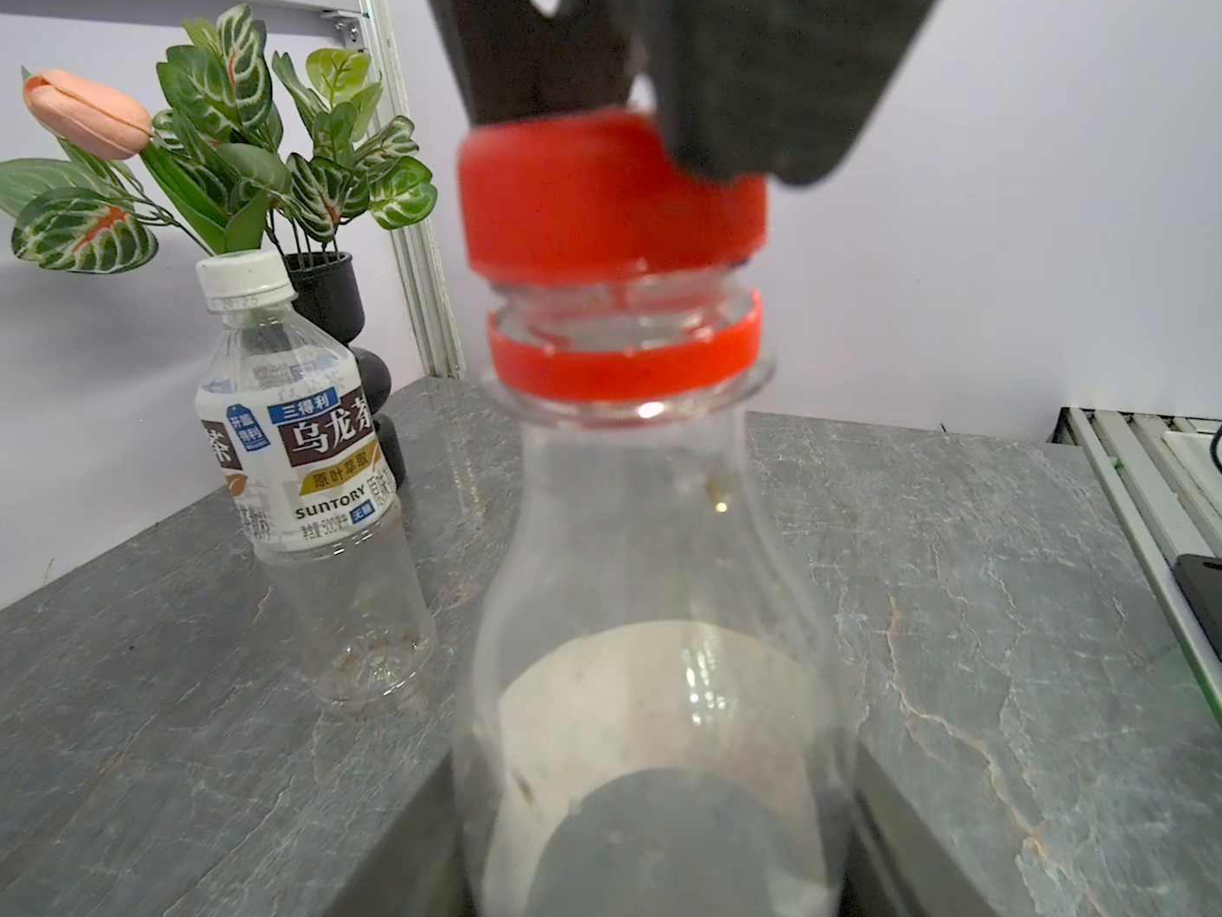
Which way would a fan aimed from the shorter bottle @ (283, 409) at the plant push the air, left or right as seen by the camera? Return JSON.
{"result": "left"}
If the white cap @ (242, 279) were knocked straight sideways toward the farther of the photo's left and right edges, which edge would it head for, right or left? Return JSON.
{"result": "right"}
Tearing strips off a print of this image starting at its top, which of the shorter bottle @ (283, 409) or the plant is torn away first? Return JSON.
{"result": "the plant"}
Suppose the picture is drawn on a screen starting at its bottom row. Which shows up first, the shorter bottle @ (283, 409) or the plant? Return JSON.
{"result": "the shorter bottle"}
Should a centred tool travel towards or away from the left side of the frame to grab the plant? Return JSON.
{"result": "towards"}
